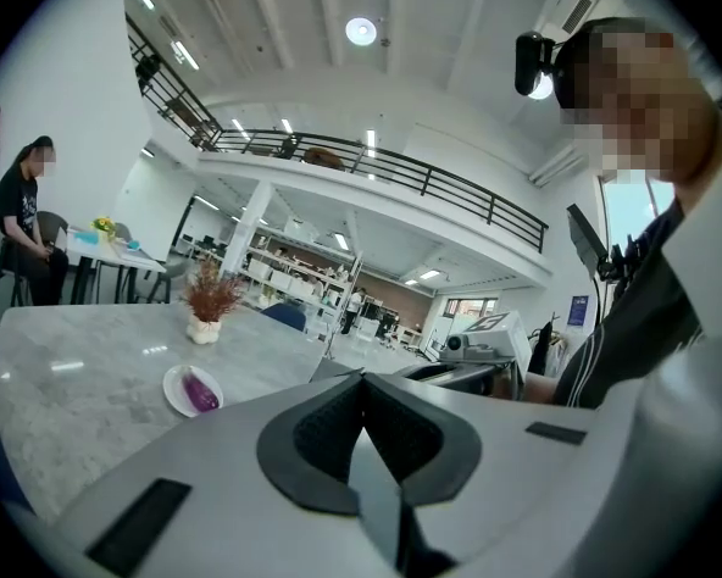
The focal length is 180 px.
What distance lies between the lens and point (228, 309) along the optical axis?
0.53 metres

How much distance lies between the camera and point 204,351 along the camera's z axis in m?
0.45

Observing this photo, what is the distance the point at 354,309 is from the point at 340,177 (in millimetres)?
3770

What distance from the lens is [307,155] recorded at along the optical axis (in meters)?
3.13

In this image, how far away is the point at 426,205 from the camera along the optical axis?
2.58m

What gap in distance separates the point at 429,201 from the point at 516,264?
179.3 cm

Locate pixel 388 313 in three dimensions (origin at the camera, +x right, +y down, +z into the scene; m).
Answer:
(0.919, 0.839, 6.101)

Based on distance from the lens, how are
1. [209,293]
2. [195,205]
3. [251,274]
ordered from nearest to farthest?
[209,293]
[251,274]
[195,205]

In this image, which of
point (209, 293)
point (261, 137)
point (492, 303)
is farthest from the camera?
point (492, 303)

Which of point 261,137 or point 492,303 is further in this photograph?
point 492,303

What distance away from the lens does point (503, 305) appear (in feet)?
11.88

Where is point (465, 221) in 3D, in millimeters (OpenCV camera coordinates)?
(1625, -1049, 2554)

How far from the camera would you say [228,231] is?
18.995 feet

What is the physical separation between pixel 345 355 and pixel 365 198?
291.7 cm

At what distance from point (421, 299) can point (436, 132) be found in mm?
4823

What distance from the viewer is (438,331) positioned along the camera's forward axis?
219.19 inches

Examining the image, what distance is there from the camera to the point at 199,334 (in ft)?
1.50

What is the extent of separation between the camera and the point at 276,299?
2916mm

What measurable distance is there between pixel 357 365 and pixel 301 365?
283.3 cm

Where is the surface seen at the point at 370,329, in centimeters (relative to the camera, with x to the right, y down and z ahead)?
(24.8, 110.7, 491.6)

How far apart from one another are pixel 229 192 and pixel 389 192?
4654 mm

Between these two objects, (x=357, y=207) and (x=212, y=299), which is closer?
(x=212, y=299)

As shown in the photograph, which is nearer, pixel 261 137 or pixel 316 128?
pixel 261 137
